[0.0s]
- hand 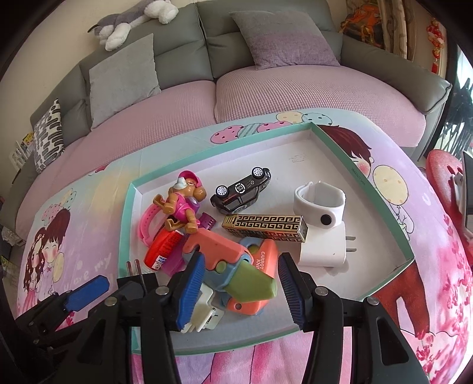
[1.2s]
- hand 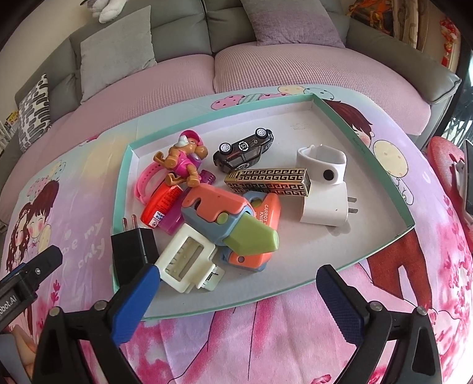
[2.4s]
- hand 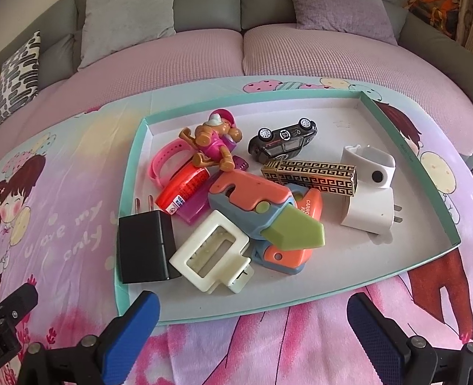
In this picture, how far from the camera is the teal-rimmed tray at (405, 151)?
About 195 millimeters
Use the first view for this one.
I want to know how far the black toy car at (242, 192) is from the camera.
About 185 millimeters
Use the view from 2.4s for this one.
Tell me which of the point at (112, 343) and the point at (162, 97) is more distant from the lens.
The point at (162, 97)
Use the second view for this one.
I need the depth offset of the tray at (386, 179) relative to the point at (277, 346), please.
About 42 millimeters
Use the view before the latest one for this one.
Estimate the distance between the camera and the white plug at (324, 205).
About 148 millimeters
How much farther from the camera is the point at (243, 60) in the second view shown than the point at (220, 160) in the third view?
265 millimeters
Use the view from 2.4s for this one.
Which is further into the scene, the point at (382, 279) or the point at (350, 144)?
The point at (350, 144)
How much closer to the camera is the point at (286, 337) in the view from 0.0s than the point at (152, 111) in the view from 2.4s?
184 millimeters
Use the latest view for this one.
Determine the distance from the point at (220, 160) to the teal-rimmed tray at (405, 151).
About 197 millimeters
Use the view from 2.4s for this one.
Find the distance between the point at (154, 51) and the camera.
About 533 millimeters
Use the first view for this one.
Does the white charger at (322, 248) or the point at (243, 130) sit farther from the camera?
The point at (243, 130)
